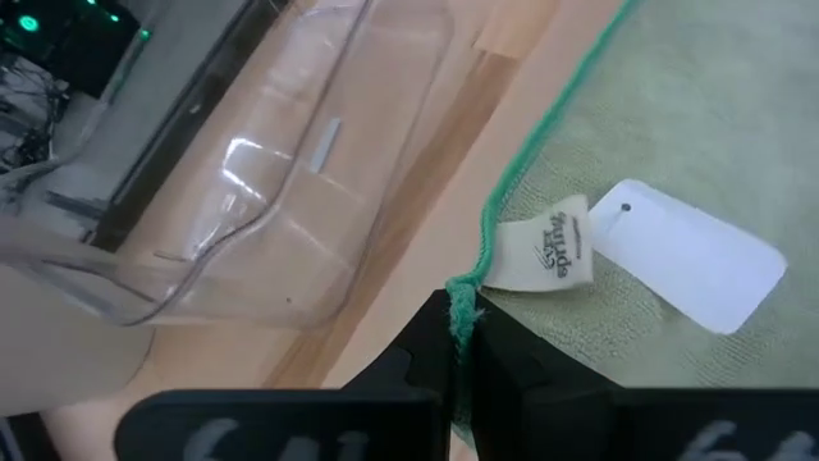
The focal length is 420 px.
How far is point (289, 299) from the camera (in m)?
0.25
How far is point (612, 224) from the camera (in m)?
0.19
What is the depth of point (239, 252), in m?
0.28
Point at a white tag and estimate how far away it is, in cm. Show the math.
Pixel: (712, 269)
Opposite edges: (654, 291), (706, 214)
Span in the image = √((706 - 654)² + (291 - 214)²) = 93 px
Real span ≈ 4.0 cm
Distance = focal length · real span / span in the image = 420 · 4.0 / 93 = 18.1 cm
